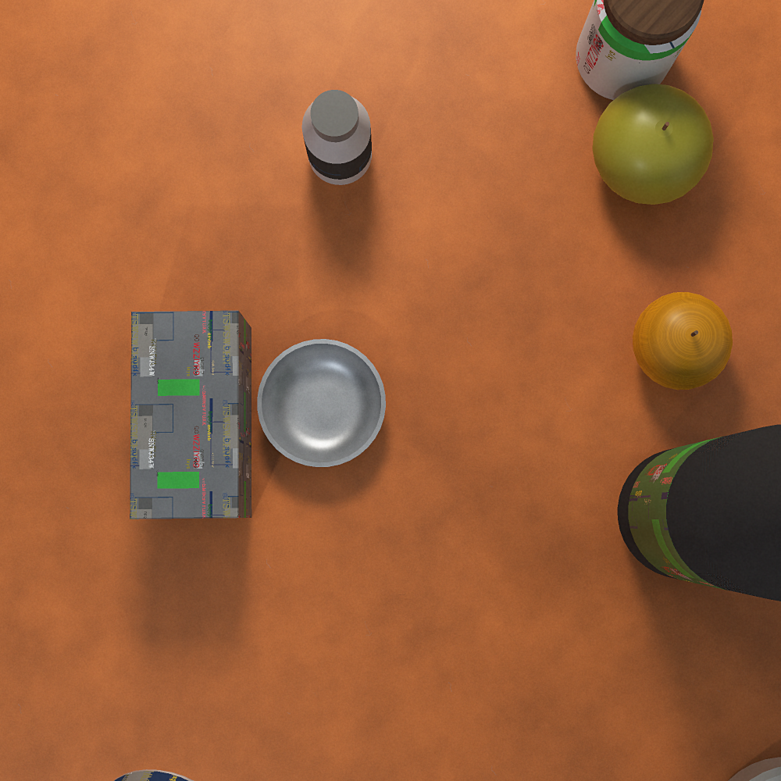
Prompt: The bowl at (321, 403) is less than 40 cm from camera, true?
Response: no

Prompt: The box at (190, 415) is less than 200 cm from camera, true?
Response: yes

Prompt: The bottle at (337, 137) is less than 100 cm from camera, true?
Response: yes

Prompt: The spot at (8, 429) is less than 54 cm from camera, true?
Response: no

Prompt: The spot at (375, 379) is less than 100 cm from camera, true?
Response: yes

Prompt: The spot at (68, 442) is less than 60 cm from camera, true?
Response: no

